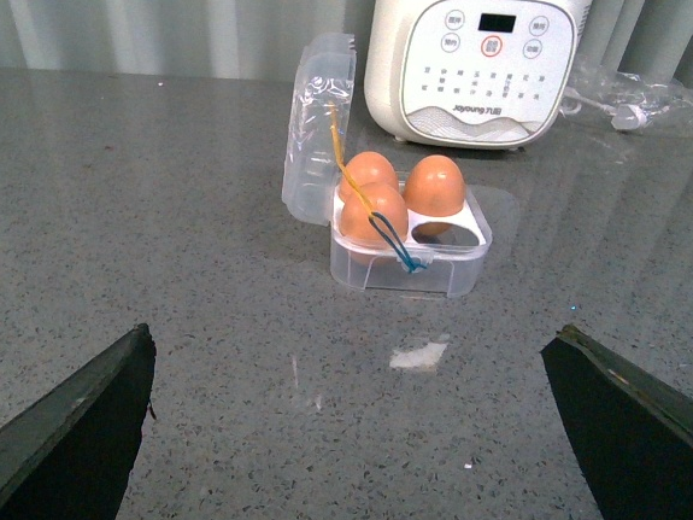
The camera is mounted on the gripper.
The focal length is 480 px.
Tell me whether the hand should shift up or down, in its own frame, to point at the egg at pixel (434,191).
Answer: down
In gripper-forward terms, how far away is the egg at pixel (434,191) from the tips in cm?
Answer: 21.8
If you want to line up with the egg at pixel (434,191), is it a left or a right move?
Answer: right
